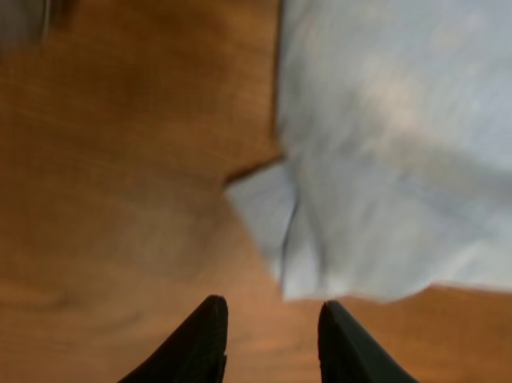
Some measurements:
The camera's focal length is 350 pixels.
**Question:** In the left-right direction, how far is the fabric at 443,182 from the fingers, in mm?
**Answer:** 82 mm to the right.

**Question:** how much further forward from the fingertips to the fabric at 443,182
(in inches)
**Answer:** Roughly 3.3 in ahead of the tips.

